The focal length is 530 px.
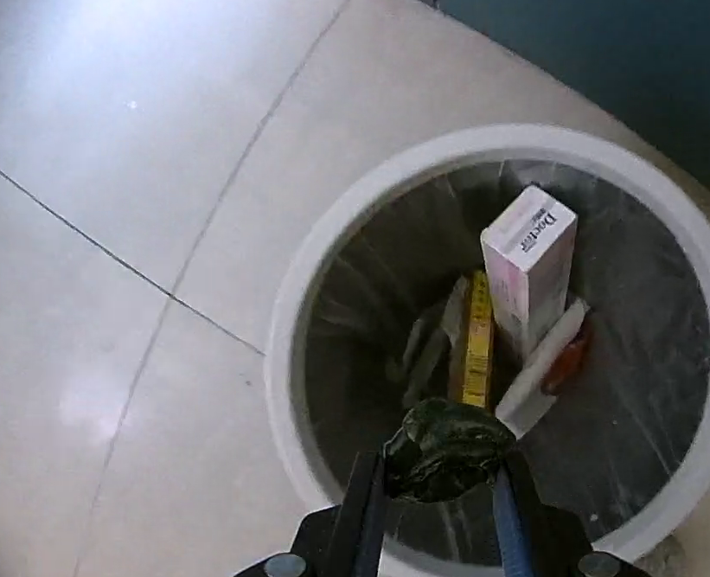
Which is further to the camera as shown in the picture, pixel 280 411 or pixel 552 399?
pixel 552 399

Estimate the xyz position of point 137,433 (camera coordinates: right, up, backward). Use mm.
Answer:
(-242, -152, -529)

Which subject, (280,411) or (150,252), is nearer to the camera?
(280,411)

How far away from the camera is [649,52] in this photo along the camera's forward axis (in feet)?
0.800

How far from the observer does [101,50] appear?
20.11 inches

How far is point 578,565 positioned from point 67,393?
60.4 cm

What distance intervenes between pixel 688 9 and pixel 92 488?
694mm

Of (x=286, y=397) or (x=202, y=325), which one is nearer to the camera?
(x=286, y=397)

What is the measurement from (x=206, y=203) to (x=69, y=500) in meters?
0.403

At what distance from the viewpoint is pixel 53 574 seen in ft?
1.869

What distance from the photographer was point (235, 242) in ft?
1.639

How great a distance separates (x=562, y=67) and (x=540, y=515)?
0.351 m

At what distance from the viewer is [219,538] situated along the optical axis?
52.5 centimetres

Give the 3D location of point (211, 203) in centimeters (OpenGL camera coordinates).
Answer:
(-14.2, 8.3, -50.1)

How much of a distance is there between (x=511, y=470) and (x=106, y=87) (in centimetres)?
57.8

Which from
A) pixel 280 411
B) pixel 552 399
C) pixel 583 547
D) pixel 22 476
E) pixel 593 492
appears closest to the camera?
pixel 583 547

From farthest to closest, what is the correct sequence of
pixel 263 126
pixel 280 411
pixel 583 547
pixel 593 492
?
pixel 263 126 > pixel 593 492 > pixel 280 411 > pixel 583 547

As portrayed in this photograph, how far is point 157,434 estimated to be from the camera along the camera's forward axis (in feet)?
1.723

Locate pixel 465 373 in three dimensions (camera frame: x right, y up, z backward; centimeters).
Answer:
(7.8, -6.0, -36.6)

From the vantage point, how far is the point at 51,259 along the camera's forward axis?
53.2 centimetres

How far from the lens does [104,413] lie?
53.3cm

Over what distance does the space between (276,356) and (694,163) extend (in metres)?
0.331

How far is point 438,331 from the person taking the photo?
382 millimetres
